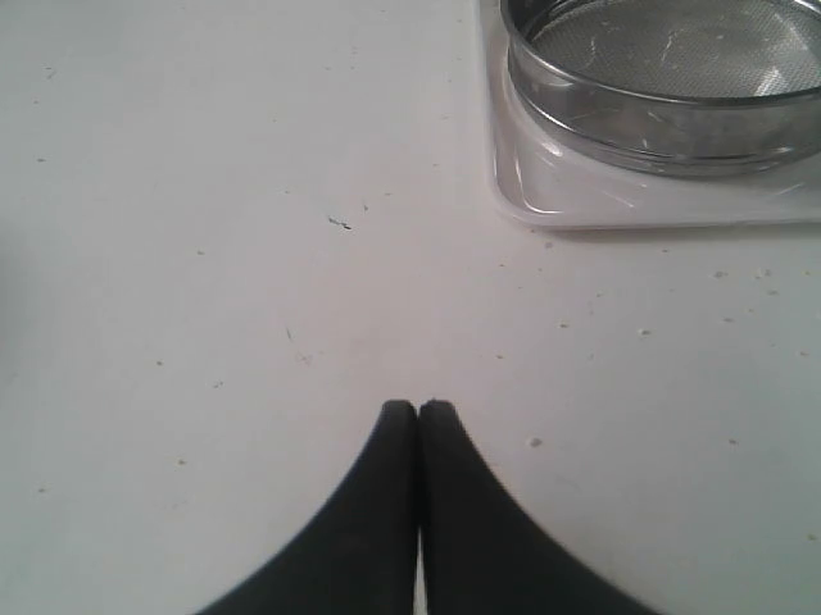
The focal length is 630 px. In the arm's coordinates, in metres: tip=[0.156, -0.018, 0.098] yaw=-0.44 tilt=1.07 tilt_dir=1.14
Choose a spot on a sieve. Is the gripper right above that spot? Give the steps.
Sieve: at (617, 89)
Where the gripper would land: (418, 599)
Offset right in the picture ≈ 0.092 m
Offset up in the picture ≈ 0.198 m
Picture right, in the arm's axes = (cos(yaw), sin(yaw)) = (cos(-0.44), sin(-0.44)) = (0.905, -0.426)
Picture up, in the arm's axes = (-sin(yaw), cos(yaw)) = (0.426, 0.905)
Move = offset right * picture right + offset up * picture up = 0.092 * (0.905, -0.426) + 0.198 * (0.426, 0.905) = (0.168, 0.140) m
Goal = tip + move = (0.156, -0.018) + (0.168, 0.140) = (0.324, 0.122) m
Length of the move = sqrt(0.168^2 + 0.140^2) = 0.219 m
Lined up (within 0.02 m)? 0.219 >= 0.02, so no
